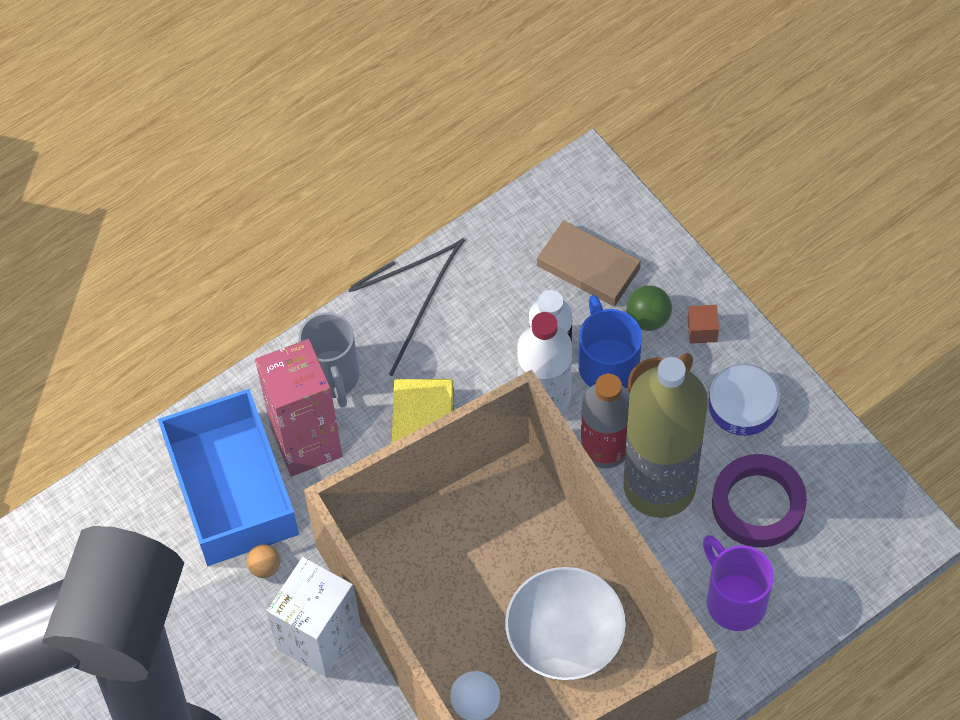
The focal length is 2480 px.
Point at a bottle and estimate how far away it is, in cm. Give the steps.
Location: (548, 357)
Edge pixels: (518, 364), (571, 364)
Apparent span = 571 - 518 = 53 px
Physical span ≈ 6.2 cm
Depth = focal length * physical span / apparent span = 2480 * 6.2 / 53 = 290.1 cm
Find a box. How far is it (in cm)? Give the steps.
Location: (299, 407)
Edge pixels: (269, 419), (331, 395)
Apparent span = sqrt((331 - 269)^2 + (419 - 395)^2) = 66 px
Physical span ≈ 8.1 cm
Depth = focal length * physical span / apparent span = 2480 * 8.1 / 66 = 304.4 cm
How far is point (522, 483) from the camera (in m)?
2.988
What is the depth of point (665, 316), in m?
3.045
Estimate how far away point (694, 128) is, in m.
4.126
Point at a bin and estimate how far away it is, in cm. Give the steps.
Location: (228, 477)
Edge pixels: (204, 403), (253, 547)
Apparent span = sqrt((253 - 204)^2 + (547 - 403)^2) = 152 px
Physical span ≈ 18.5 cm
Depth = focal length * physical span / apparent span = 2480 * 18.5 / 152 = 301.8 cm
